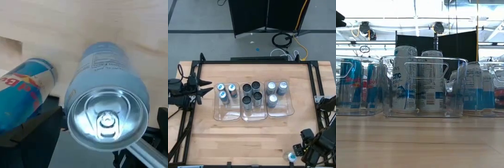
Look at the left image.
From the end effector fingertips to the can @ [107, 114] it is 7 mm.
